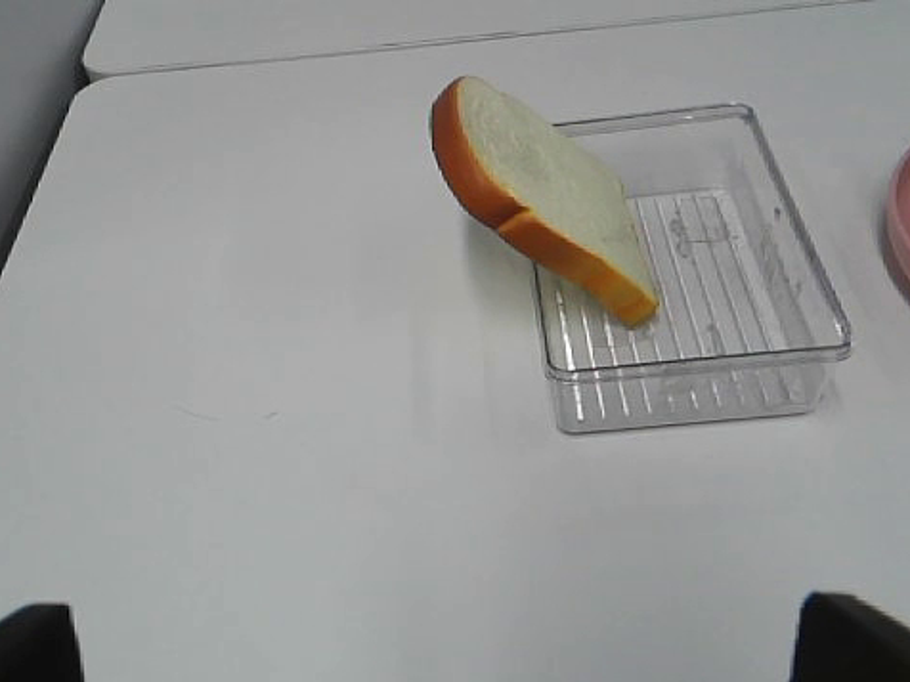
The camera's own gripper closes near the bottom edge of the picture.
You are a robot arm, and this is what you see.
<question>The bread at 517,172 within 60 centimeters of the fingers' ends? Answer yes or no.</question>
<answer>Yes</answer>
